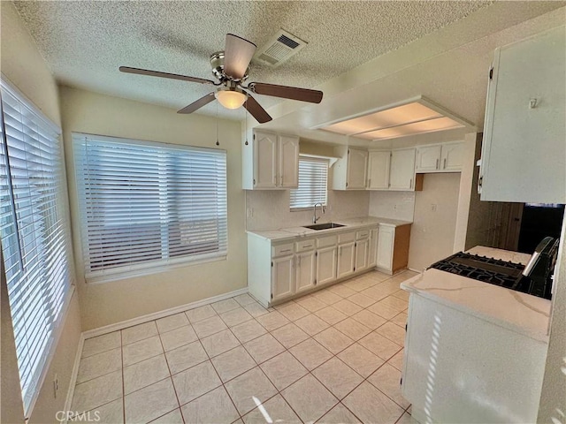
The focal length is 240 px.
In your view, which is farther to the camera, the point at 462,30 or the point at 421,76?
the point at 421,76

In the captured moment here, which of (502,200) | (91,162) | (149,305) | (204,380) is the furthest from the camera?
(149,305)

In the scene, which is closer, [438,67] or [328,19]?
[328,19]

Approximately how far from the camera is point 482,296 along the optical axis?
1384 millimetres

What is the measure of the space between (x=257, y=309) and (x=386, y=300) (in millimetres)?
1735

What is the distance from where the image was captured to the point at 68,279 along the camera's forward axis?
80.0 inches

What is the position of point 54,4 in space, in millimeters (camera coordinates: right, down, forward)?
(-1110, -1007, 1142)

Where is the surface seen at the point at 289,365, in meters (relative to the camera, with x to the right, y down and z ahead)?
(0.06, 1.35, 2.07)

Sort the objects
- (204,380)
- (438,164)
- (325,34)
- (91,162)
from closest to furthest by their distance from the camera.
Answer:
(325,34) < (204,380) < (91,162) < (438,164)

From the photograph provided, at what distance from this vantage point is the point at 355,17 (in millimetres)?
1186

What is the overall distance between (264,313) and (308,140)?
101 inches

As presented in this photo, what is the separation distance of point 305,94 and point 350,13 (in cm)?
43

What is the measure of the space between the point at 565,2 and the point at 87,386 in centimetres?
360

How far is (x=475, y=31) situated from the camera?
1.16 m

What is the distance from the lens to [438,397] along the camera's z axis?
146cm

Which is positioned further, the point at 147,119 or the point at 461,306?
the point at 147,119

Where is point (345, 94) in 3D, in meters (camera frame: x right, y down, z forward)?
(0.48, -0.89, 1.79)

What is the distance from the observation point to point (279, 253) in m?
2.97

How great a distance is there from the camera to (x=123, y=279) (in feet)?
8.27

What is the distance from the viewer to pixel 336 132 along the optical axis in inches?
121

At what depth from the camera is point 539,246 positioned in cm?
154

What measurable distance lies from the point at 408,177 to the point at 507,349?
321 centimetres

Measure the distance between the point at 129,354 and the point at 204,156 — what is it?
2.18 m
